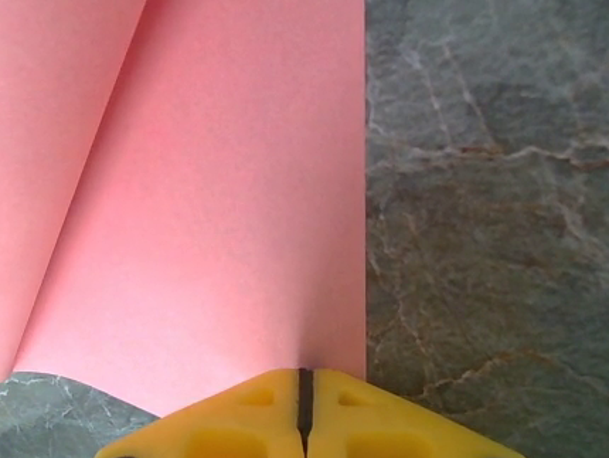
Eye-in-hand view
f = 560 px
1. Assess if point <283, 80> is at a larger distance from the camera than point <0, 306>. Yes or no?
no
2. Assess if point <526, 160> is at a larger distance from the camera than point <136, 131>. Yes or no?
no
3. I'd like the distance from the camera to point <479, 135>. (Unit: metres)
0.063 m
